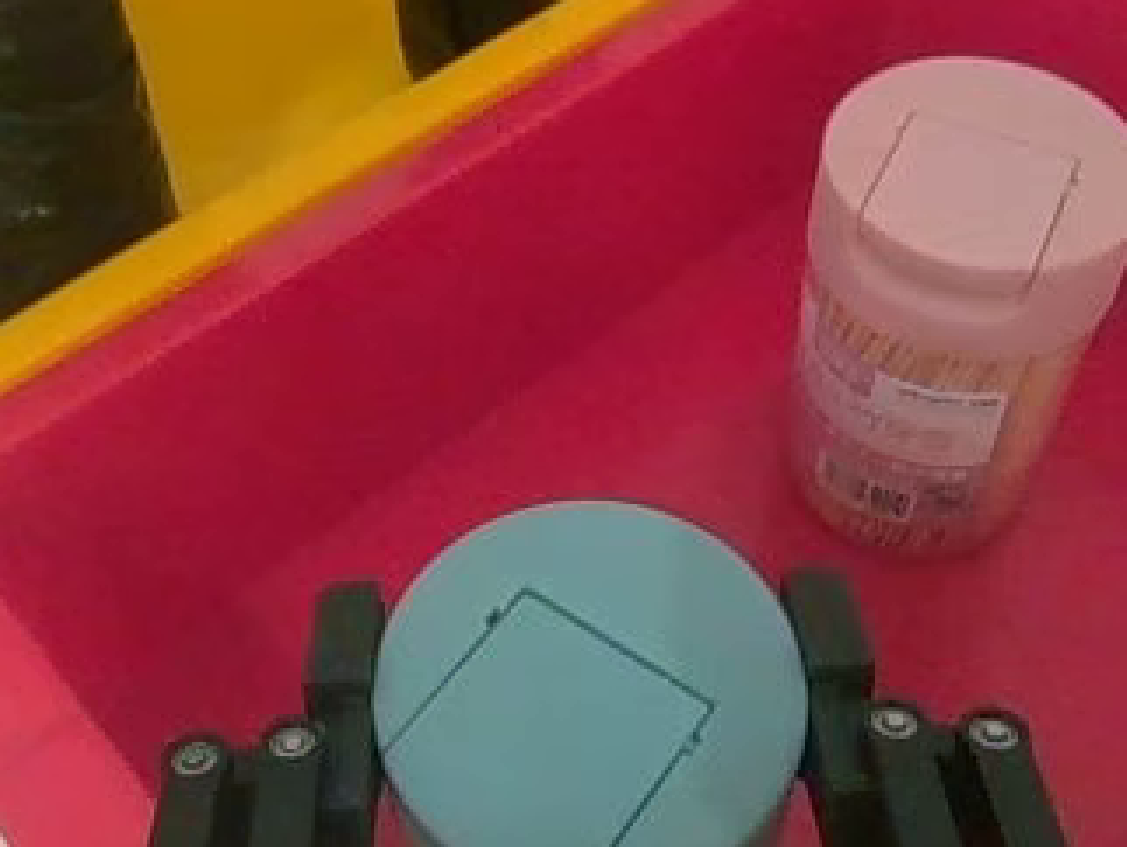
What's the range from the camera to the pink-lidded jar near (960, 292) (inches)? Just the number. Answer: 7.9
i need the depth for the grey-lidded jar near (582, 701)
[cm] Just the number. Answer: 14.4
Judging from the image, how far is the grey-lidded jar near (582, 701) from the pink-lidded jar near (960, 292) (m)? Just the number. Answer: 0.091
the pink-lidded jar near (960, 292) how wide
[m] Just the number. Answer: 0.045
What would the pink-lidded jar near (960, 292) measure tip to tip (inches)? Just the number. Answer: 3.4
